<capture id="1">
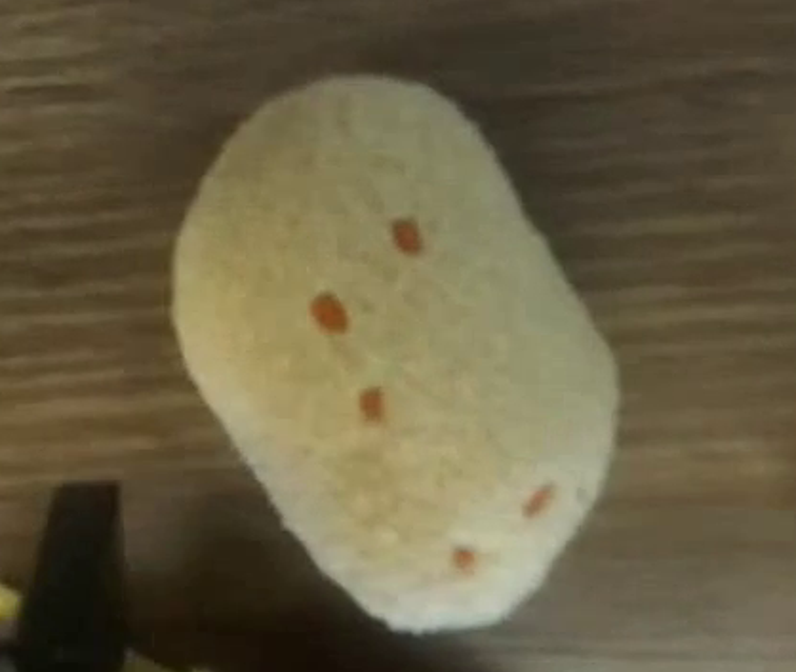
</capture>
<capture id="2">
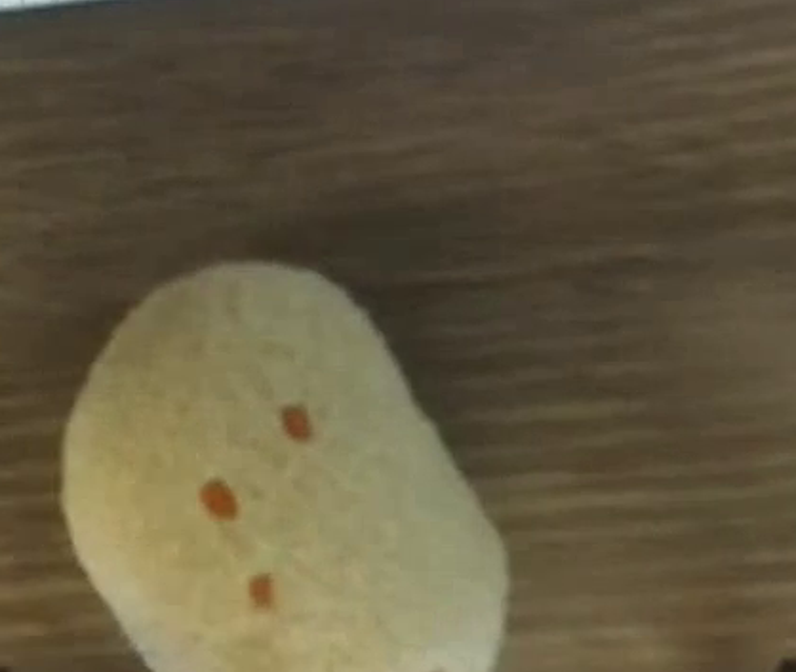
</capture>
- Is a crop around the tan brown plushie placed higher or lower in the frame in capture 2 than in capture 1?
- Lower
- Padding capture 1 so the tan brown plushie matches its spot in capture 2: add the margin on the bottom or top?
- Top
